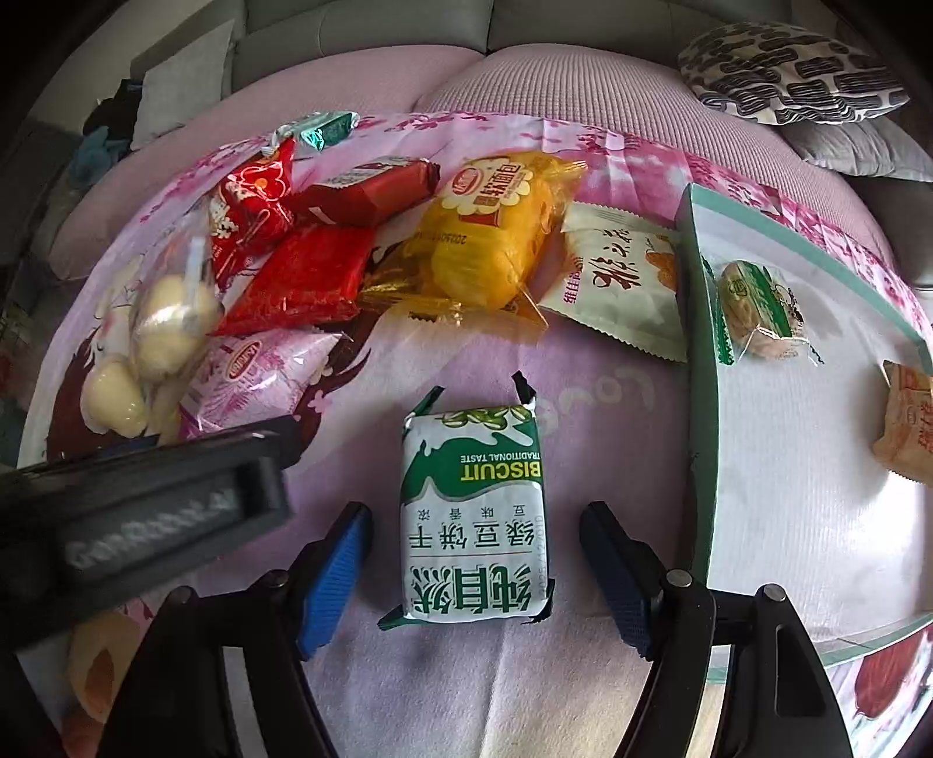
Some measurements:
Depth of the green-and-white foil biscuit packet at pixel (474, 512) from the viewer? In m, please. 0.094 m
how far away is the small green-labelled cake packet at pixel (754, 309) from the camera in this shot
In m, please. 0.116 m
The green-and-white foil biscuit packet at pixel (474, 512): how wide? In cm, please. 4.0 cm
